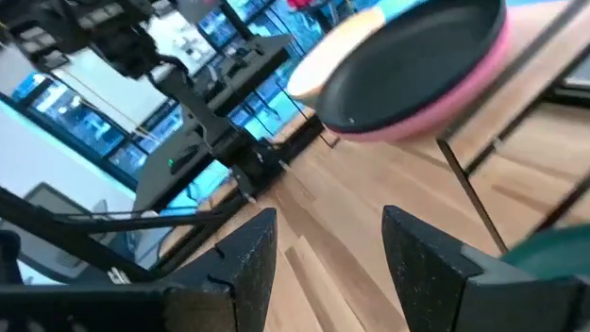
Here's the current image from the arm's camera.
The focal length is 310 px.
(1) Given 0.6 m, is the black plate at [418, 54] nearer the camera than that?
Solution: yes
(2) Give me the depth of pixel [5, 59].
Solution: around 2.790 m
(3) Roughly how much farther back than pixel [296, 187] is pixel [82, 174]?
Solution: around 2.412 m
